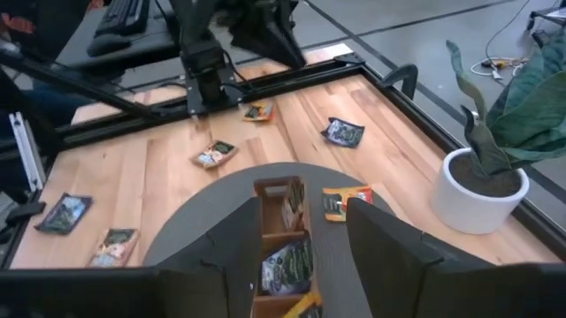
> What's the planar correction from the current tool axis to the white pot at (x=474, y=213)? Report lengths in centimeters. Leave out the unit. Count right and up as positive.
(23.2, -13.1)
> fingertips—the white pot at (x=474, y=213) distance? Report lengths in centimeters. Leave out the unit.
34.2
